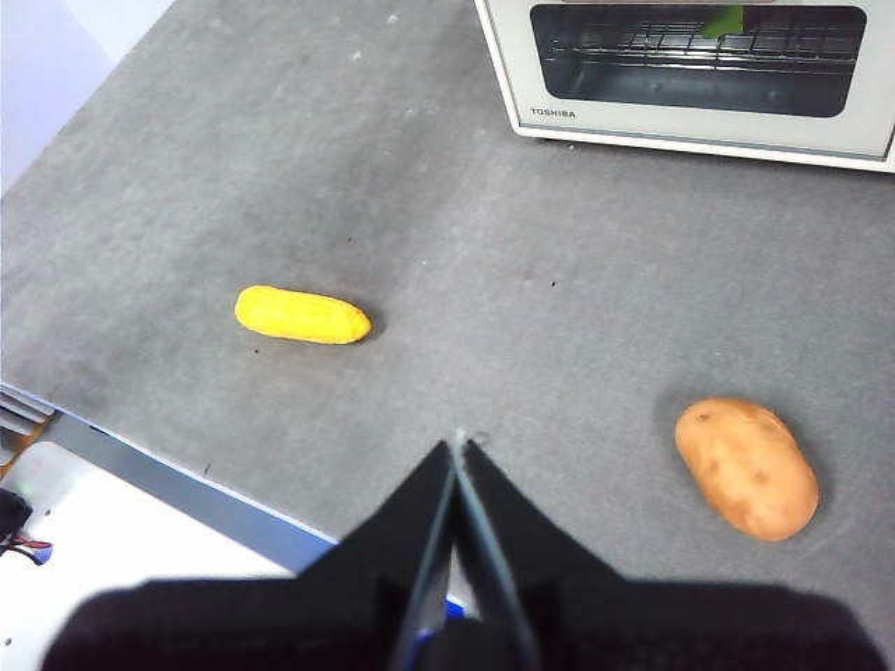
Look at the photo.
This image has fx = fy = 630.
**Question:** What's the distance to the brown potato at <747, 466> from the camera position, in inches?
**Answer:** 14.1 in, roughly.

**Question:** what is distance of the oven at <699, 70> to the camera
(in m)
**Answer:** 0.513 m.

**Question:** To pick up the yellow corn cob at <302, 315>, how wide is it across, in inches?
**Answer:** Roughly 1.7 in.

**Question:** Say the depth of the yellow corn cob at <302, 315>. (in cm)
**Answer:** Roughly 53.8 cm from the viewpoint.

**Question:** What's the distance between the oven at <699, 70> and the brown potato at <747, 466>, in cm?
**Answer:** About 32.8 cm, straight-line.

